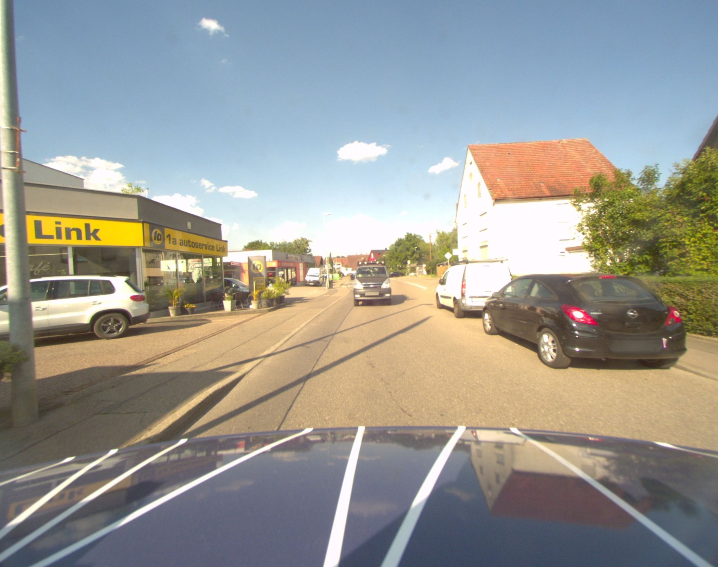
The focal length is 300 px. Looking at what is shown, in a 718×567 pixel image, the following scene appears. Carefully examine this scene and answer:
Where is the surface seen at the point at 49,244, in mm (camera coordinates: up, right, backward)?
(1087, -8617, -8310)

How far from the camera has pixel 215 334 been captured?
8.77 m

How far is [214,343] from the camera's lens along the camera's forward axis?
25.1ft

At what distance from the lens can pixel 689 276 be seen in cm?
628

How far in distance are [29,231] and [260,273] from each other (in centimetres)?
862

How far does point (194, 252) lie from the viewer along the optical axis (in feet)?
41.7

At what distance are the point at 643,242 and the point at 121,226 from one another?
14.6 metres

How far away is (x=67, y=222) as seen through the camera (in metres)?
8.55

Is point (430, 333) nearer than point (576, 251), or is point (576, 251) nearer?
point (430, 333)

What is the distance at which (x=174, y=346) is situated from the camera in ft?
23.9

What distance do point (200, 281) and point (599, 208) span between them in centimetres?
1715

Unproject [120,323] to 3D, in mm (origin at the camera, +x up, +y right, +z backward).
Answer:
(-1038, -6130, -7687)

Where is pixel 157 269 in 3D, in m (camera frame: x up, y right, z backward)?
(0.70, -10.07, -14.82)

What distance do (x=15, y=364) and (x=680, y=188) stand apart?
445 inches

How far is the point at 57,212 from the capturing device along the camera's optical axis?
336 inches

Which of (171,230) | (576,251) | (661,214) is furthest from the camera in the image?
(576,251)

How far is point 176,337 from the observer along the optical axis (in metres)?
8.47

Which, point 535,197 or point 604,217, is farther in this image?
point 535,197

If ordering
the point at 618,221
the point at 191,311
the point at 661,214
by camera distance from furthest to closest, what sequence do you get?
the point at 191,311
the point at 618,221
the point at 661,214

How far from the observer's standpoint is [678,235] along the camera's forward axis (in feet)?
20.8

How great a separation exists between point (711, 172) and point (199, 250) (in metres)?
15.8

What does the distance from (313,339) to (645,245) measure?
892 cm
